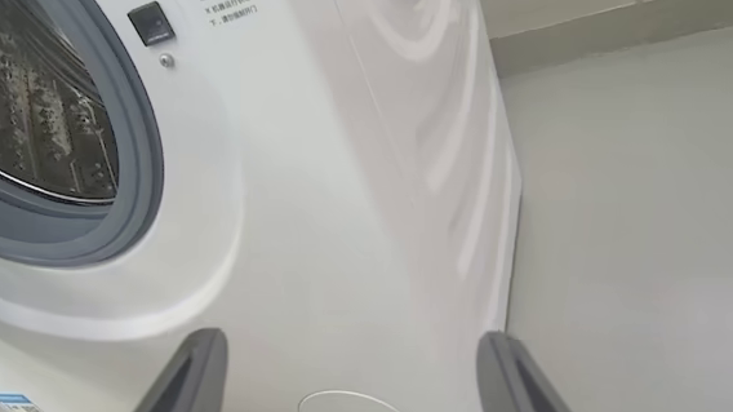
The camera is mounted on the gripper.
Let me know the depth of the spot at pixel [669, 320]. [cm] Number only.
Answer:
64
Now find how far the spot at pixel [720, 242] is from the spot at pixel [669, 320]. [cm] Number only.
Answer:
12
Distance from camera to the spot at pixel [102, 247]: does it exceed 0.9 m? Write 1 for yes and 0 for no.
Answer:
0
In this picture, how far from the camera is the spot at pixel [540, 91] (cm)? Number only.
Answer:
109
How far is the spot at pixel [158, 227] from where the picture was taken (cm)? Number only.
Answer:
48
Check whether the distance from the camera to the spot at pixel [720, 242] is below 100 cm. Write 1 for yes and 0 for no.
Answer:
1
